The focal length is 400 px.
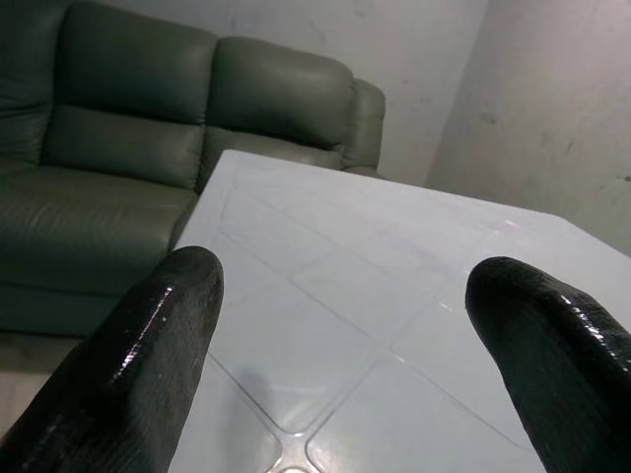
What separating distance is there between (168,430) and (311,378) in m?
0.19

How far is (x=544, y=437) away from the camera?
0.240ft

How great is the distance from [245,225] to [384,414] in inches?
10.80

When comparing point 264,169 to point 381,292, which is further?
point 264,169

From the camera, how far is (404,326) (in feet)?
1.12

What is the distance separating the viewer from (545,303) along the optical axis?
0.249 ft

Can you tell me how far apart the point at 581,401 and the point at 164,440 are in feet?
0.23

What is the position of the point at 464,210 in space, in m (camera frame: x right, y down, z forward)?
(0.277, -0.045, 0.782)

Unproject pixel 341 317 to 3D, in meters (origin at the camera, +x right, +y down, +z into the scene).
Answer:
(0.016, 0.069, 0.329)

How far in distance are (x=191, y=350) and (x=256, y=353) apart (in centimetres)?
18.7

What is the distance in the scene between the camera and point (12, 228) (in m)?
0.91

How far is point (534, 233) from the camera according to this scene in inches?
29.64

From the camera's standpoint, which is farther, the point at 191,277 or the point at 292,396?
the point at 292,396

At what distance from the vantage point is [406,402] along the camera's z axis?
0.26m

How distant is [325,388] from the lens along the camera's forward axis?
0.810 ft

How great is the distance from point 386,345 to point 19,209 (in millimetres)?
1001

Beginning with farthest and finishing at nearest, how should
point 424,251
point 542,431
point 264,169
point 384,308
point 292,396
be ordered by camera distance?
point 264,169 > point 424,251 > point 384,308 > point 292,396 > point 542,431

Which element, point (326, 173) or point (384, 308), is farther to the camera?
point (326, 173)

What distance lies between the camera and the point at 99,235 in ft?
3.15

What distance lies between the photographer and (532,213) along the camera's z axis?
2.909ft

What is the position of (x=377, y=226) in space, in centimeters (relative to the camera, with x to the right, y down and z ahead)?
(7.7, -1.0, 57.0)

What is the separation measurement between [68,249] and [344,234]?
768 mm

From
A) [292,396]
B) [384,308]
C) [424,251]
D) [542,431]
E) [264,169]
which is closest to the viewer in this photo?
[542,431]
